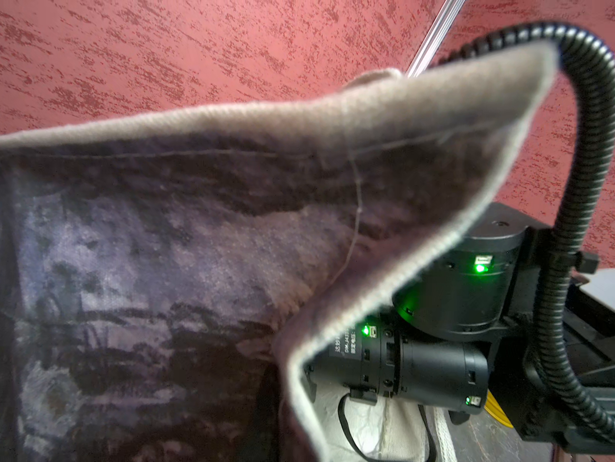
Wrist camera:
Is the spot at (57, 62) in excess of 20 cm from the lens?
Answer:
yes
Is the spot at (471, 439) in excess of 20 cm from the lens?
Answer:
yes
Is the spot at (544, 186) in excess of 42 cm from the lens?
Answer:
yes
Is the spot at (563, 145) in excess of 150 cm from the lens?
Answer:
no
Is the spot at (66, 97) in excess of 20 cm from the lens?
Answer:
yes
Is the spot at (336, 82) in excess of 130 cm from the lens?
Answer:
no
